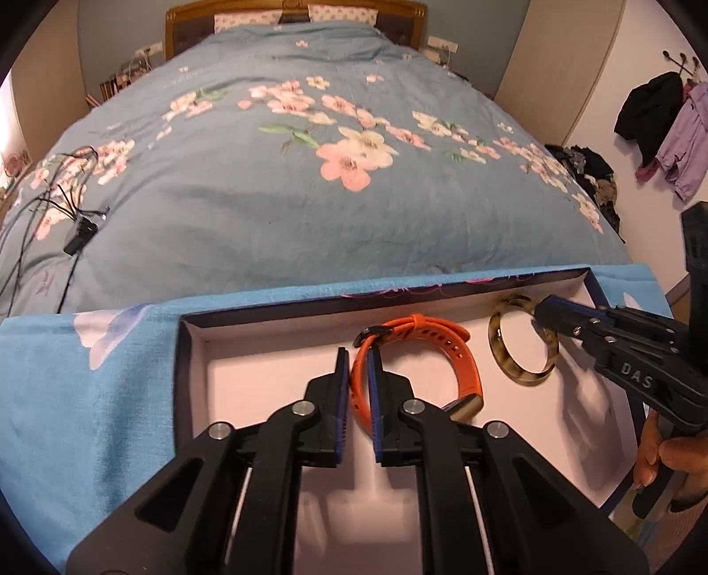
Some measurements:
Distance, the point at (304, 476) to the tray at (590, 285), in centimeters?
25.3

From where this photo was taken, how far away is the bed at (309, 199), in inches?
11.2

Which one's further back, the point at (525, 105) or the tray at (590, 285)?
point at (525, 105)

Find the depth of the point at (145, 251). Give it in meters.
0.221

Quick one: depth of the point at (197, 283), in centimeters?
24.0

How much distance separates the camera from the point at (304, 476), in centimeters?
10.2

